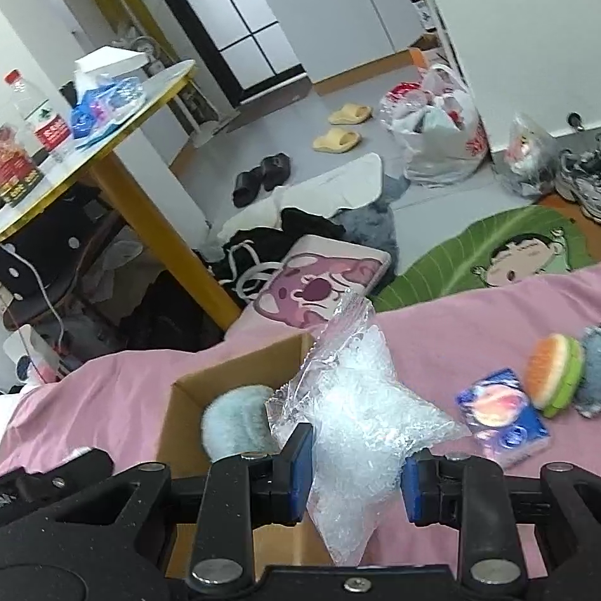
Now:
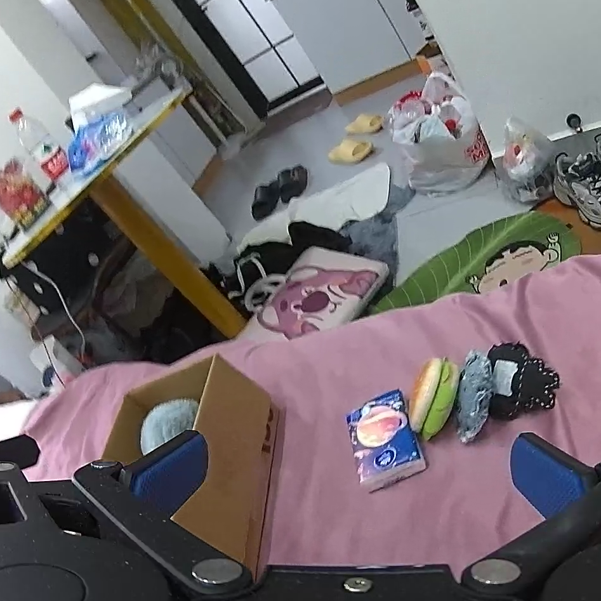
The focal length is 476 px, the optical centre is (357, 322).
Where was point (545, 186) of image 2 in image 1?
[547, 181]
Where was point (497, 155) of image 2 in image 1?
[498, 148]
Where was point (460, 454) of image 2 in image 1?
[580, 429]
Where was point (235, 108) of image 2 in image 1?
[209, 95]
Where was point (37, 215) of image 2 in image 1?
[29, 187]
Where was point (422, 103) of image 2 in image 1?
[424, 94]
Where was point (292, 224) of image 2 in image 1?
[284, 211]
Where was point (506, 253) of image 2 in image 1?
[511, 245]
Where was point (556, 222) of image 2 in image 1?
[559, 216]
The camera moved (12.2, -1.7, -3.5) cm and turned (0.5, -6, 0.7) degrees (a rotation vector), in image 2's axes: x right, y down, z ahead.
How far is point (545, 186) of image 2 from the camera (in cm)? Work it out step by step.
Same point in image 1: (547, 181)
Lens distortion: too large to triangulate
Estimated depth ~ 107.0 cm
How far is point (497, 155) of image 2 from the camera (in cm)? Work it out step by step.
Same point in image 1: (498, 148)
Lens distortion: too large to triangulate
Estimated depth ~ 119.4 cm
